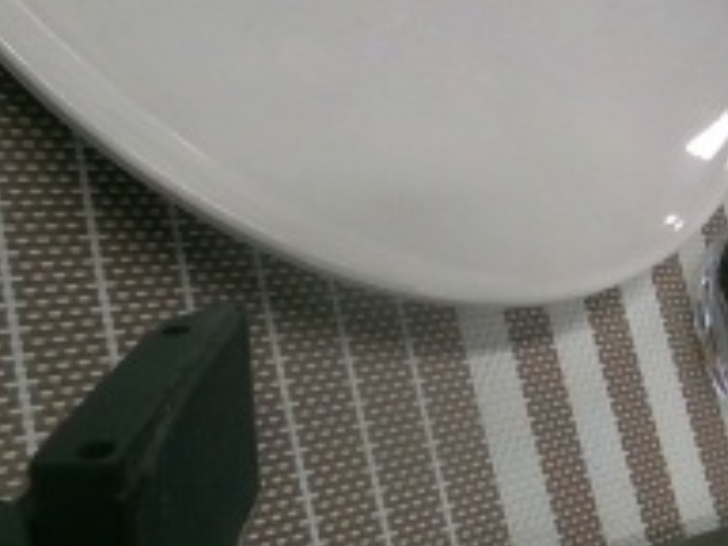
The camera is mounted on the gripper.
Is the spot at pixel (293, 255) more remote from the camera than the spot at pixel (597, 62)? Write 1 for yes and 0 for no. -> 0
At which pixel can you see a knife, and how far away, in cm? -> I can't answer that: there isn't a knife in the photo.
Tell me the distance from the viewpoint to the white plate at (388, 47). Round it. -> From the viewpoint of this photo, the white plate at (388, 47) is 17 cm away.
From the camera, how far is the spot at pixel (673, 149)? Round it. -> The range from the camera to the spot at pixel (673, 149) is 18 cm.
